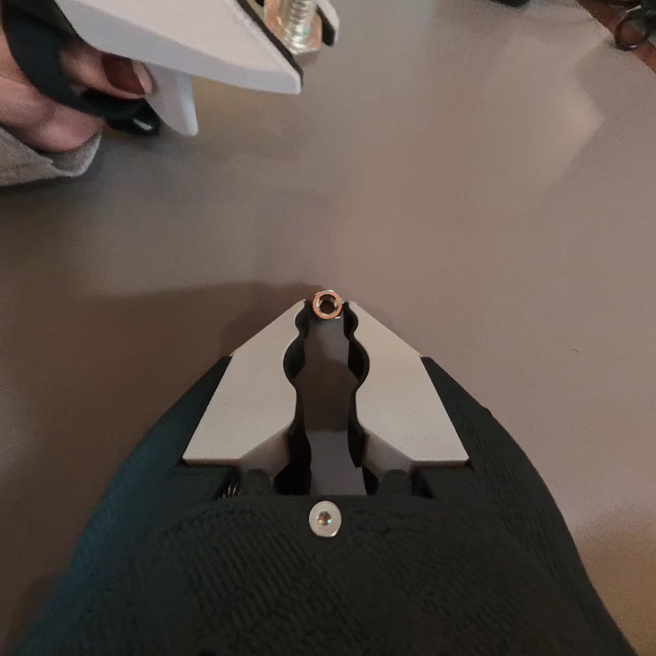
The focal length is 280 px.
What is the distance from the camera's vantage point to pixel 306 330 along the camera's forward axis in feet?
0.425

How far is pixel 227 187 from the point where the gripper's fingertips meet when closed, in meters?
0.103

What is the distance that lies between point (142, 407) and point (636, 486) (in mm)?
254

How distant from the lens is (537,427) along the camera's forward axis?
0.145 meters

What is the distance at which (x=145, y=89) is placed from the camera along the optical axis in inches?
4.12

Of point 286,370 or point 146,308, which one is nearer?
point 286,370

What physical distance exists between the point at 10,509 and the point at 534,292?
293mm

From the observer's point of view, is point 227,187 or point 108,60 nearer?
point 108,60

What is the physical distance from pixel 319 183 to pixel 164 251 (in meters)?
0.105

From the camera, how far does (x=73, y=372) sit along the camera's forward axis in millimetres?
146

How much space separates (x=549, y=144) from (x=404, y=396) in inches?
8.87

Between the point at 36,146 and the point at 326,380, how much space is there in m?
0.205

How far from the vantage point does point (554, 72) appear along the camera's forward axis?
20.7 cm

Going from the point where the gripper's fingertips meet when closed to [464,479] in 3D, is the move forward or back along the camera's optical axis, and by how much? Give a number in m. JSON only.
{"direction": "back", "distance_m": 0.093}

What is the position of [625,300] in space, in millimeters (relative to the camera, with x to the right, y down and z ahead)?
(176, -17, 163)

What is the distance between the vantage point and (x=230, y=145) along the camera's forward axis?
184 mm

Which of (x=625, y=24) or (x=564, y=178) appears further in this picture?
(x=625, y=24)

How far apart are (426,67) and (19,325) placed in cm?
31.4

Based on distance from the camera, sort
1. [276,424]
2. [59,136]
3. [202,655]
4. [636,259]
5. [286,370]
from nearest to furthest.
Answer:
[202,655] < [276,424] < [286,370] < [59,136] < [636,259]

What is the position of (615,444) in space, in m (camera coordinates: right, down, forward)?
(0.150, 0.061, 0.143)

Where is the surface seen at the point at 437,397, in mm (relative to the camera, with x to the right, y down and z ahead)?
(32, 20, 80)

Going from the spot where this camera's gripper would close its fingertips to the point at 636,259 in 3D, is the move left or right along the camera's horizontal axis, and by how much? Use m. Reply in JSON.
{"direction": "right", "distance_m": 0.190}

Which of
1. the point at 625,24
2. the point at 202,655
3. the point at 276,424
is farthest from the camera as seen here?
the point at 625,24

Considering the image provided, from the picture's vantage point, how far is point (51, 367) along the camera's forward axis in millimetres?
146

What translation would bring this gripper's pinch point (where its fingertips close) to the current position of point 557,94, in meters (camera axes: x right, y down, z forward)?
(0.168, -0.158, 0.048)

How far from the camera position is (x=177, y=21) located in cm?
7.5

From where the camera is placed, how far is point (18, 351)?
0.147 m
